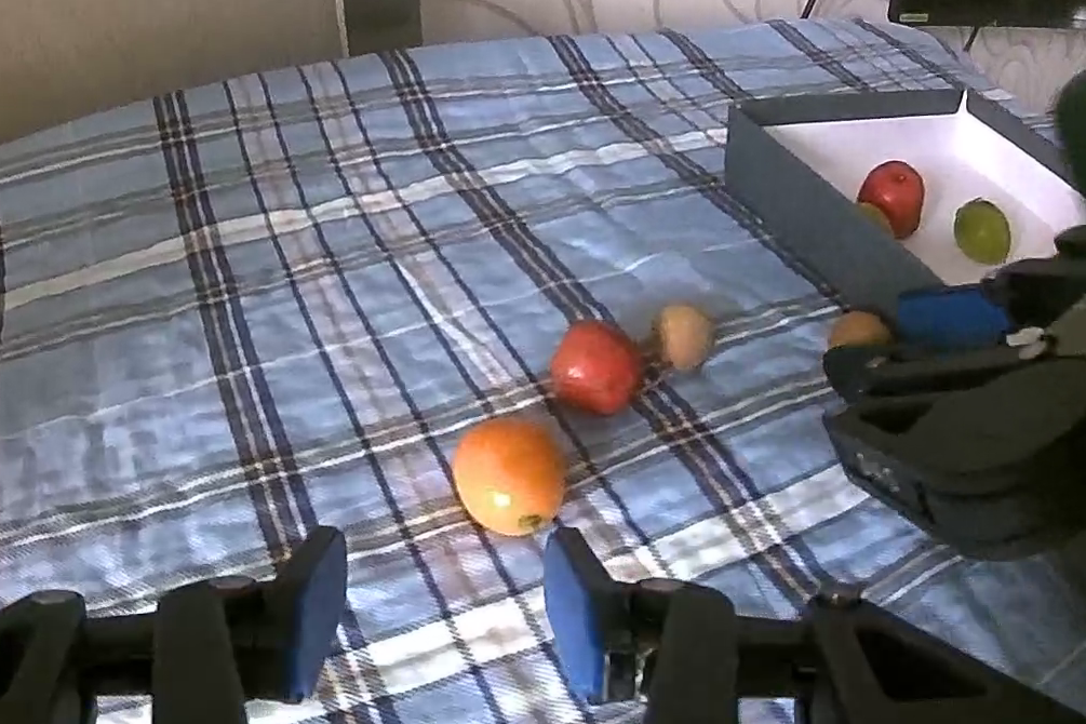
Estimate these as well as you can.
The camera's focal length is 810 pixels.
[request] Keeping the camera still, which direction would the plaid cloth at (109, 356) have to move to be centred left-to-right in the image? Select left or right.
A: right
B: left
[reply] A
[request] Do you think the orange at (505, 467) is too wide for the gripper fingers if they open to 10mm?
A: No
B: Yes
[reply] B
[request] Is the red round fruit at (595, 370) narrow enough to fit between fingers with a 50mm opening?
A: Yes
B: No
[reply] A
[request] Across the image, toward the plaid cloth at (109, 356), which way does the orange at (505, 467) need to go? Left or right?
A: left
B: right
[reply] A
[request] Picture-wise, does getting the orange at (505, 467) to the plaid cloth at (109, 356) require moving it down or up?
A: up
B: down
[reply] A
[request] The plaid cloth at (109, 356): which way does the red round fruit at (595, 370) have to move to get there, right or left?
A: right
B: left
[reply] B
